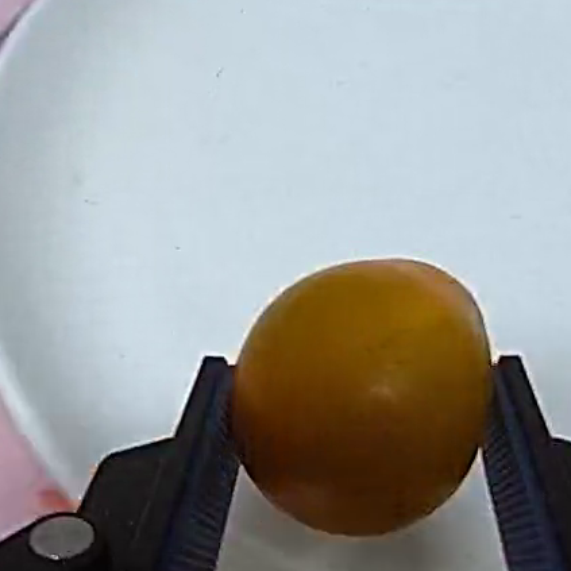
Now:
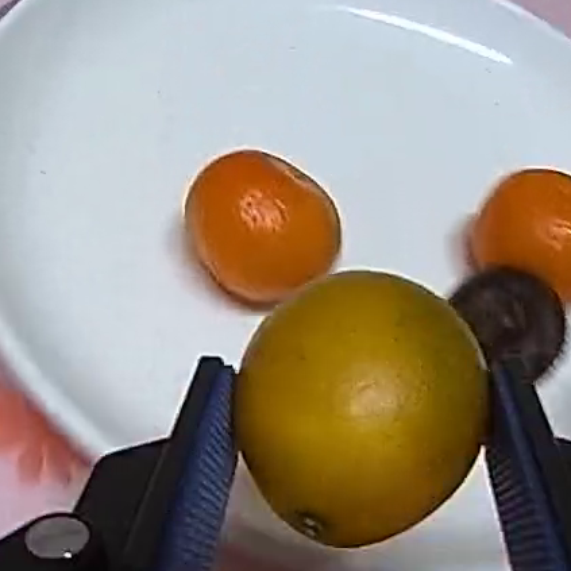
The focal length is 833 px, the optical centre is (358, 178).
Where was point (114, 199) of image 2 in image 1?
[174, 218]
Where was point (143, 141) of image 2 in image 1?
[201, 138]
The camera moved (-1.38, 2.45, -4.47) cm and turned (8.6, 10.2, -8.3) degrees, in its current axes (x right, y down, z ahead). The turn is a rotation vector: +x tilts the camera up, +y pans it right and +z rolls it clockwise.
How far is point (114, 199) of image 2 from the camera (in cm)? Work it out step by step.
Same point in image 1: (174, 218)
Lens distortion: too large to triangulate
Depth ≈ 23.7 cm
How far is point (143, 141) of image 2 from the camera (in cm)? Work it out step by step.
Same point in image 1: (201, 138)
Lens distortion: small
Without the rotation = (201, 138) rotated by (-8.6, -10.2, 8.3) degrees = (39, 230)
Disparity in x = 39 − 143 = -104 px
Pixels from centre = 39 − 358 = -319 px
Depth = (focal length × move right − pixels from centre × move ahead) / disparity = (833 × (-1.38) − (-319) × (-4.47)) / (-104) = (-1149.54 − 1425.93) / (-104) = -2575.47 / (-104) = 24.8 cm
